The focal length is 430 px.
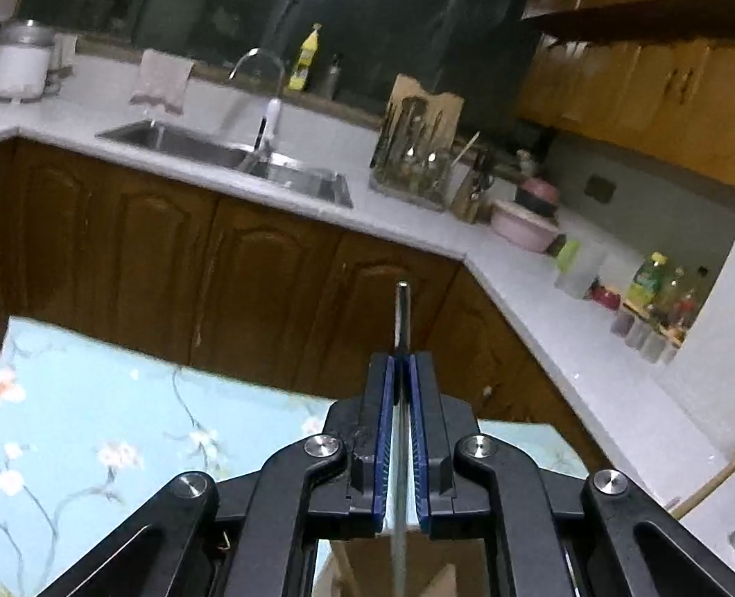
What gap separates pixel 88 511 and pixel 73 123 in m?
1.283

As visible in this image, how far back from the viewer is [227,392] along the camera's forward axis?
0.485 m

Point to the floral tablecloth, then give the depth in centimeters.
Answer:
(69, 425), 34.3 centimeters

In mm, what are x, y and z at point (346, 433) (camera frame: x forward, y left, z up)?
(92, 5, -30)

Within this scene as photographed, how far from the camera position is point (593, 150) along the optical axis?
1.502m

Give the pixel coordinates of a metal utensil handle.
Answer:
(401, 328)

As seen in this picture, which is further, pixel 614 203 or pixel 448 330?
pixel 614 203

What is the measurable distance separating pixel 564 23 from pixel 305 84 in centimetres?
103.1

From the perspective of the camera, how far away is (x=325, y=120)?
151.0 cm

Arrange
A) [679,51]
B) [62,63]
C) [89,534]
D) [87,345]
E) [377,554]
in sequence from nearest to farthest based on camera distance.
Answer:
1. [377,554]
2. [89,534]
3. [87,345]
4. [679,51]
5. [62,63]

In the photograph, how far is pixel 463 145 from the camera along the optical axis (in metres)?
1.571

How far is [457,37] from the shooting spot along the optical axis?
154.6 cm

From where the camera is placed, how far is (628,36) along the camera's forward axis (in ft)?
3.196

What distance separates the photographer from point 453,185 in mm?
1629

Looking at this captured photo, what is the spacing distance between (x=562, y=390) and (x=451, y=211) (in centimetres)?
106.8

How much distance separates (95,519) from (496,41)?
6.563ft

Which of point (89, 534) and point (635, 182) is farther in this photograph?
point (635, 182)

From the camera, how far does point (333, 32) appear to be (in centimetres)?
148.5

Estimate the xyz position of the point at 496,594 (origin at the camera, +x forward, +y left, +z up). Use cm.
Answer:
(5.3, -1.9, -4.7)
